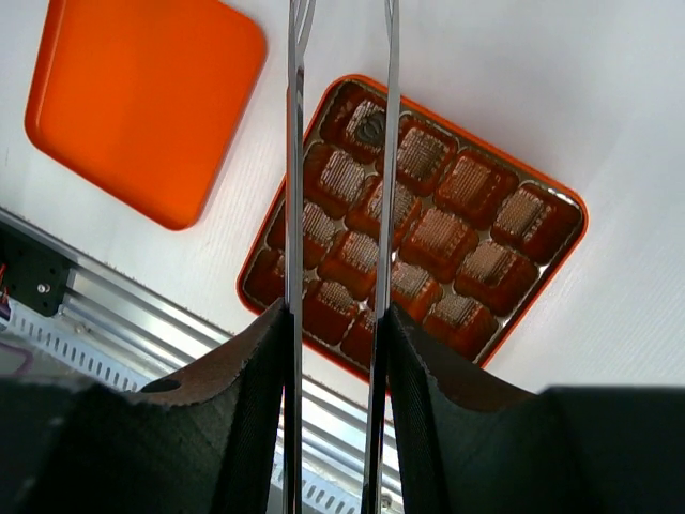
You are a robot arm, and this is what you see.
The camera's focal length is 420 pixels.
How far back from point (445, 246) is point (174, 195) along the optical axis (mm)? Tell me briefly.
Something like 50 mm.

From where the camera sits, does point (39, 316) lie nearer than point (480, 96)? Write 1 for yes and 0 for no.
0

Could you estimate how far point (25, 240) is from the camera (mm)? Tell me briefly.
Roughly 412 mm from the viewpoint.

how far past point (657, 336) is point (63, 310), depth-wise
In mm, please. Tell me briefly.
It's 127 mm farther away.

I'm wondering how far point (63, 310) is from point (480, 96). In mm, please. Tell me briefly.
~445 mm

how far apart point (445, 246) and point (25, 240)
In mm, please. Tell me briefly.
Looks like 405 mm.

